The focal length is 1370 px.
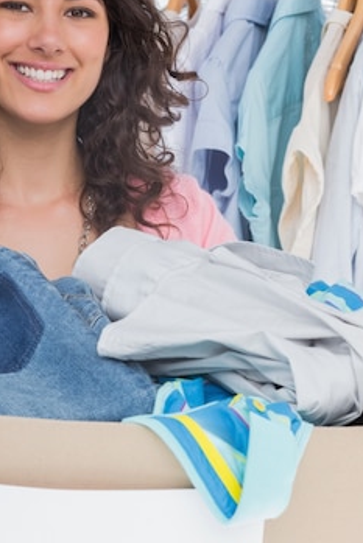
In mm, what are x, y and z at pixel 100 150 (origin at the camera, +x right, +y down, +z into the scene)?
(-95, -142, 1615)

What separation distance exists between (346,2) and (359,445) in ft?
4.69

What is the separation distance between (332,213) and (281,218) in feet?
0.26

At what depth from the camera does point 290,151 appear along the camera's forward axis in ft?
6.77

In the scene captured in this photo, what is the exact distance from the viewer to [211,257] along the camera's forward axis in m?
1.07

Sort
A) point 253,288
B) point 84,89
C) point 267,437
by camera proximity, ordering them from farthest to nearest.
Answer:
1. point 84,89
2. point 253,288
3. point 267,437

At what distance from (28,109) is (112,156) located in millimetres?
153

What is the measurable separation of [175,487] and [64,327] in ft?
0.53

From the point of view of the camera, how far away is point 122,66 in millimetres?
1663

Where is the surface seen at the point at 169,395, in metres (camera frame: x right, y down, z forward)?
(-0.01, 0.09, 0.96)

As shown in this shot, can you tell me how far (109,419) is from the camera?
943 millimetres

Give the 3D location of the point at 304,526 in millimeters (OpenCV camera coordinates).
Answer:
(83, 172, 918)

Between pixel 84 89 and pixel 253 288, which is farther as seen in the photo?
pixel 84 89

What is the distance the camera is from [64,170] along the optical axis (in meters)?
1.58

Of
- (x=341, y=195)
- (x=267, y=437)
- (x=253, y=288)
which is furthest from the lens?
(x=341, y=195)

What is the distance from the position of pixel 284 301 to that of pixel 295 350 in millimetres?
54

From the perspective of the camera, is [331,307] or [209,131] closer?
[331,307]

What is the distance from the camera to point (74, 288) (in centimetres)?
109

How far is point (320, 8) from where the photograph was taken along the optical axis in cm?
224

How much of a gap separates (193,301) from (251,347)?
7cm

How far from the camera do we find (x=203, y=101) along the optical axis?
6.90 ft

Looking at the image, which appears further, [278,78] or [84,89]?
[278,78]

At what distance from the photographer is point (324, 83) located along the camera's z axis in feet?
6.87
